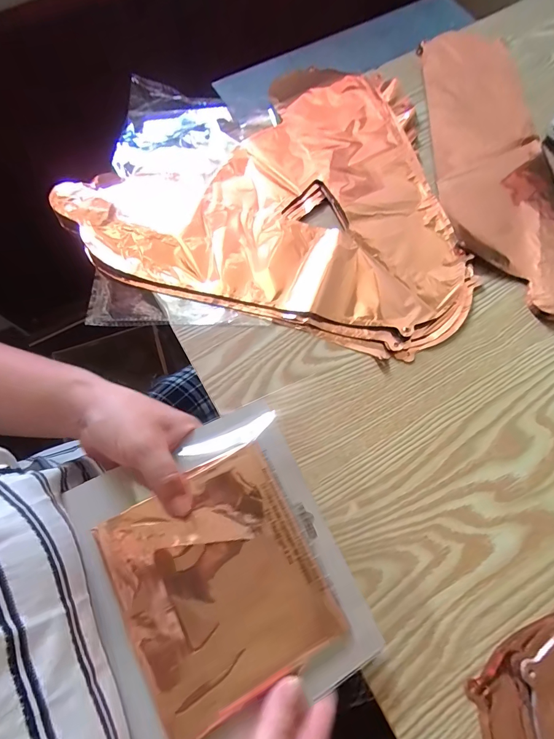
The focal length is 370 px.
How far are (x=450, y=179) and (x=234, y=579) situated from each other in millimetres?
473

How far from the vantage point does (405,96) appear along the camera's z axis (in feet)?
1.577

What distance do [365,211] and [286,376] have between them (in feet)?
0.691

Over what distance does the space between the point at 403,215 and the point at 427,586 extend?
36.6 cm

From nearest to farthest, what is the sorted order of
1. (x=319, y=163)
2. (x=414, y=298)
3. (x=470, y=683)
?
(x=470, y=683) → (x=414, y=298) → (x=319, y=163)

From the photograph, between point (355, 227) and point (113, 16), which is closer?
point (355, 227)

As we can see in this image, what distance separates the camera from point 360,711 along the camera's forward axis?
56.5 centimetres

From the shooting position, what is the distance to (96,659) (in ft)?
0.667

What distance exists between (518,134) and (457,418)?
1.290ft

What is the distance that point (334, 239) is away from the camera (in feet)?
1.293

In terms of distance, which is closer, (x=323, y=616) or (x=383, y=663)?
(x=323, y=616)

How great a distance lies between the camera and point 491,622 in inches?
11.28

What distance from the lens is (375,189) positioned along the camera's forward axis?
16.43 inches

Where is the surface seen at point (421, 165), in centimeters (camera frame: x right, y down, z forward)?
(17.5, -24.6, 44.1)

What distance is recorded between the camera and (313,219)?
1.351ft

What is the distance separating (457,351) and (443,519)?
0.158m

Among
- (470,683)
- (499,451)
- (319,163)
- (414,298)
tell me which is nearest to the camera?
(470,683)

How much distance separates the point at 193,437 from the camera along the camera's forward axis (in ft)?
0.903

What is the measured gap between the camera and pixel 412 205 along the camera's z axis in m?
0.412

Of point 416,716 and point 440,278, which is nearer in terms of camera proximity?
point 416,716

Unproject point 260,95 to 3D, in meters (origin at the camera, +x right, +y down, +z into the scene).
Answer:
(-0.020, -0.344, 0.459)

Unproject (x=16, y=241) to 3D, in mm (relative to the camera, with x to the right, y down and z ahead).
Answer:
(-659, -322, 922)

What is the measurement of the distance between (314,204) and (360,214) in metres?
0.053
